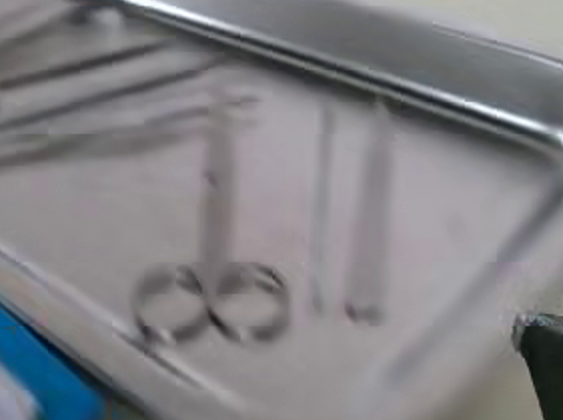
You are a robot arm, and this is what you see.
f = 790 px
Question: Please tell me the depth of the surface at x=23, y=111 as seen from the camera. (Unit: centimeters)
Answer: 31.8 centimeters

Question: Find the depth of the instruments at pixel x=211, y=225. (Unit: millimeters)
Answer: 254 millimeters

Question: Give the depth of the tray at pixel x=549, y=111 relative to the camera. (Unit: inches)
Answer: 11.4 inches

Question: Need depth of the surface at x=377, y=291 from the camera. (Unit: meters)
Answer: 0.230 meters

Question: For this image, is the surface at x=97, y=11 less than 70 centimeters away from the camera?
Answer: yes

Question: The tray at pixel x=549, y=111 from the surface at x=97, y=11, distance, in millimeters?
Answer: 218 millimeters

